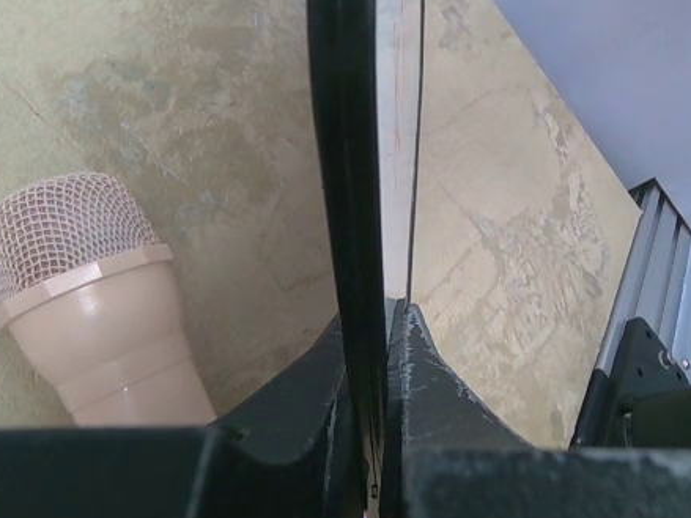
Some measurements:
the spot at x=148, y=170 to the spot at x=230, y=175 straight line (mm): 35
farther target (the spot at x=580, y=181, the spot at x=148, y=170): spot at x=580, y=181
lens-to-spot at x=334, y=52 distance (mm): 64
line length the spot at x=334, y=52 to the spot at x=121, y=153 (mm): 197
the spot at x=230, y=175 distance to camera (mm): 268
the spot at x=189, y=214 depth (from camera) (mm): 250
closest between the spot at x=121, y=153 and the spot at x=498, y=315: spot at x=121, y=153
